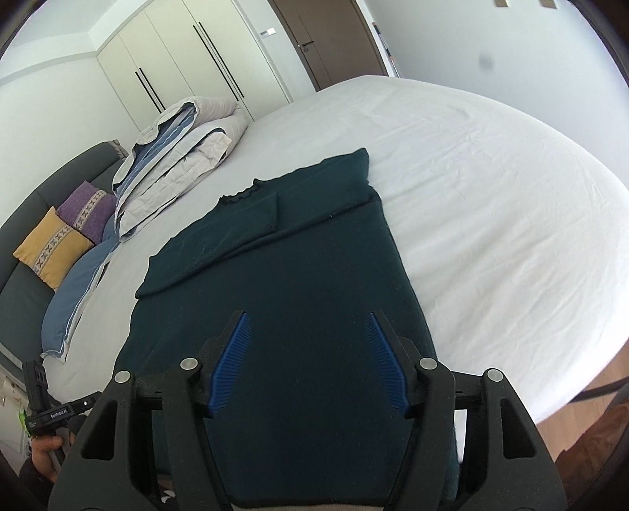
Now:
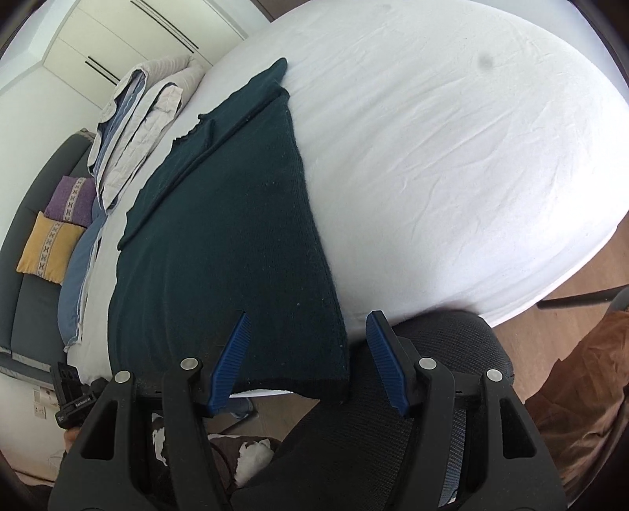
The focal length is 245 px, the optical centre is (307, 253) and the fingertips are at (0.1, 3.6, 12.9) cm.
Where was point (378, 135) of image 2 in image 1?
[496, 293]
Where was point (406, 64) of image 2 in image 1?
[504, 204]
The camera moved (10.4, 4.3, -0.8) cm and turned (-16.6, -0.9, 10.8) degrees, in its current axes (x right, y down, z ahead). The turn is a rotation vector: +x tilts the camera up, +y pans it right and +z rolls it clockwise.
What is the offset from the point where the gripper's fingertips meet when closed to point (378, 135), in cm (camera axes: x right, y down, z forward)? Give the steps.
In image 1: (496, 293)
Lens distortion: too large to triangulate
Depth by eye ≈ 15.9 cm
Right of the camera ≈ 5.2 cm
Down from the camera ≈ -8.6 cm
Offset = (right, down, depth) - fingertips = (5.2, -8.6, 15.9) - (0.1, 3.6, 12.9) = (5.1, -12.2, 3.0) cm
Between the fingers? no
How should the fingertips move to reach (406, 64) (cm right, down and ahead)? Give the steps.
In image 1: (504, 204)
Lens distortion: too large to triangulate
Depth by eye ≈ 17.9 cm
Right of the camera ≈ 10.2 cm
Down from the camera ≈ -19.5 cm
Offset = (right, down, depth) - fingertips = (10.2, -19.5, 17.9) - (0.1, 3.6, 12.9) = (10.1, -23.1, 5.0) cm
Between the fingers? no
